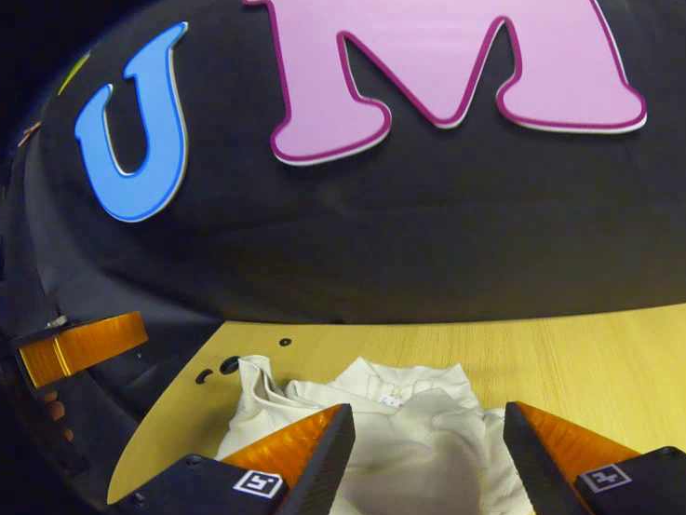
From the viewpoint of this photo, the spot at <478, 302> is 14.4 in away.
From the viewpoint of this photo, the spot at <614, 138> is 6.5 in away.
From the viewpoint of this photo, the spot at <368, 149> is 10.2 in away.
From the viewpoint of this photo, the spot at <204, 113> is 10.9 in away.
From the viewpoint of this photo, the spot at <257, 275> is 17.3 in away.
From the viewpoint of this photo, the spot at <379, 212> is 11.9 in away.
